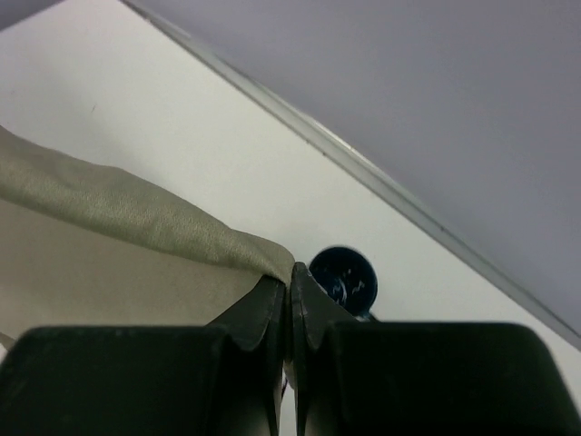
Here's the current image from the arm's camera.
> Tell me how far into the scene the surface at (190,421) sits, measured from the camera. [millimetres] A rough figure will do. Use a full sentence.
The depth of the surface at (190,421) is 29 millimeters.
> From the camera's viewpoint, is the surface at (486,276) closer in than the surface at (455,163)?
no
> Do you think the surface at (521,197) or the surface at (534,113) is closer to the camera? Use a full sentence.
Of the surface at (521,197) and the surface at (534,113), the lower depth value goes to the surface at (534,113).
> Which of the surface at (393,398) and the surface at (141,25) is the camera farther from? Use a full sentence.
Checking the surface at (393,398) against the surface at (141,25), the farther from the camera turns out to be the surface at (141,25).
